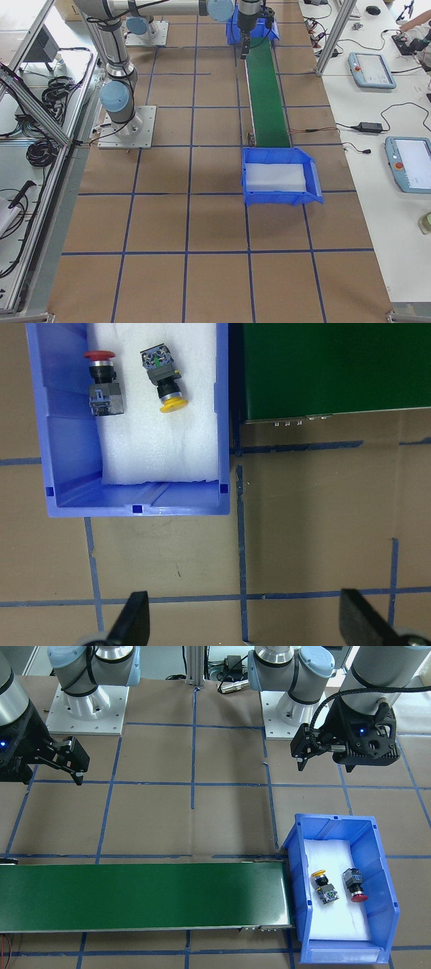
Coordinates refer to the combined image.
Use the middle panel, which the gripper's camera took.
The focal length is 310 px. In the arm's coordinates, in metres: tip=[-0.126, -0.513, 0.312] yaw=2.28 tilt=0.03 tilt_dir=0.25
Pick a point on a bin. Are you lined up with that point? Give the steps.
Bin: pixel (135, 501)
Where the gripper would land: (229, 493)
Gap right in the picture ~ -0.105 m
Gap up in the picture ~ 0.015 m (measured parallel to the ground, though from here the point appears below the landing spot)
Picture right, in the arm's axes = (cos(yaw), sin(yaw)) = (cos(2.28), sin(2.28)) = (-0.651, 0.759)
Picture up, in the arm's axes = (-sin(yaw), cos(yaw)) = (-0.759, -0.651)
Move = gap right * picture right + gap up * picture up = -0.105 * (-0.651, 0.759) + 0.015 * (-0.759, -0.651) = (0.057, -0.089) m
Target = tip + move = (-0.126, -0.513) + (0.057, -0.089) = (-0.069, -0.602) m
Distance to move = sqrt(0.057**2 + (-0.089)**2) = 0.106 m
Lined up (within 0.02 m)? 0.106 >= 0.02, so no
